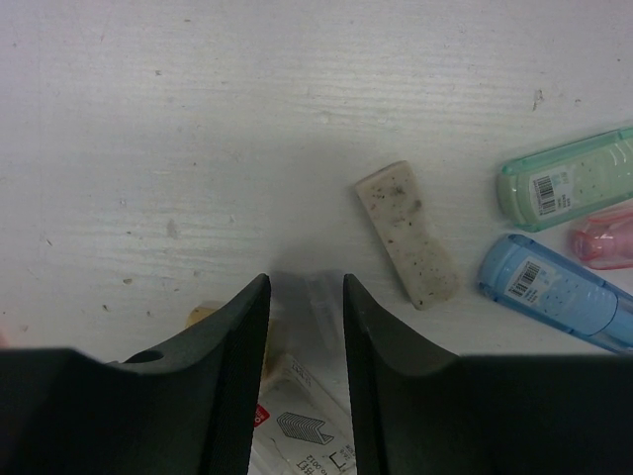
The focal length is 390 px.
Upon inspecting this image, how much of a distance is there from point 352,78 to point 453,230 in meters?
0.068

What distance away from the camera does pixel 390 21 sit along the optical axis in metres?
0.132

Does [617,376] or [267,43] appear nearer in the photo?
[617,376]

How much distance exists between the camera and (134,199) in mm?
146

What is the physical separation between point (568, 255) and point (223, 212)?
13.4cm

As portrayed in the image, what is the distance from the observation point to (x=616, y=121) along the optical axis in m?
0.139

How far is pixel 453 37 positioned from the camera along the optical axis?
133 millimetres

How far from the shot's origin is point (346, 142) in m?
0.141

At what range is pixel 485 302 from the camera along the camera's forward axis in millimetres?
155

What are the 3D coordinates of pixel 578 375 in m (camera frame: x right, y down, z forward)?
(0.022, 0.011, 0.032)

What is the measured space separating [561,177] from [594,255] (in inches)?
1.38

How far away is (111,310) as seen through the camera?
15.6cm

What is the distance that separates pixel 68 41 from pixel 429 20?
12.6 cm

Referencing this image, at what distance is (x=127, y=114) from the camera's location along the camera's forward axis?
5.48 inches

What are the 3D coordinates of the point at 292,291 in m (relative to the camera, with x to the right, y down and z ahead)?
(-0.012, 0.020, 0.154)

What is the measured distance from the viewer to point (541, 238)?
0.147 m

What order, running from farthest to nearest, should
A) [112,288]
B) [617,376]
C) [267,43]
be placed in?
[112,288], [267,43], [617,376]

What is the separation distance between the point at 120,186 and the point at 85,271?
0.038 metres

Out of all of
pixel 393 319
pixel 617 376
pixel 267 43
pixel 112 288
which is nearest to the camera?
pixel 617 376

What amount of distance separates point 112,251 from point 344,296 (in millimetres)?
93

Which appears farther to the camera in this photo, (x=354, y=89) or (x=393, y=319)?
(x=354, y=89)

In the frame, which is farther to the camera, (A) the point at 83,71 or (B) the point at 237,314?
(A) the point at 83,71

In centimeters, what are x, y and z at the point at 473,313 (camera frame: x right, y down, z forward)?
(6.1, 2.9, 15.6)
